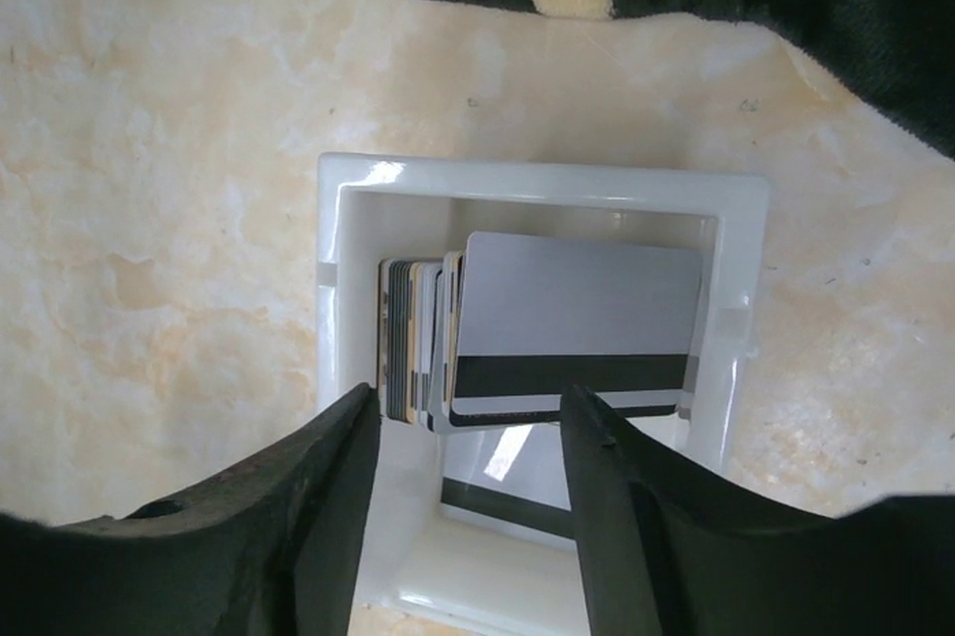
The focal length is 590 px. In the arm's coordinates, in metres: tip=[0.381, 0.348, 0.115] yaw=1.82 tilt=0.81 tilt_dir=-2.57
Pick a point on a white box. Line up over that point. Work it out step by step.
White box: at (450, 571)
Spot straight below the gripper: (504, 371)
Gap right in the picture ≈ -0.032 m
Gap up in the picture ≈ -0.090 m
Picture right, in the arm's axes = (cos(yaw), sin(yaw)) = (cos(1.82), sin(1.82)) = (-0.247, 0.969)
Picture up, in the arm's axes = (-sin(yaw), cos(yaw)) = (-0.969, -0.247)
Move = gap right · picture right + gap up · picture up = -0.032 · (-0.247, 0.969) + (-0.090) · (-0.969, -0.247) = (0.095, -0.009) m
Target = tip + move = (0.381, 0.348) + (0.095, -0.009) = (0.476, 0.339) m
Distance to move = √(0.095² + (-0.009)²) = 0.095 m
Lined up before the move (within 0.02 m)? 0.095 ≥ 0.02, so no
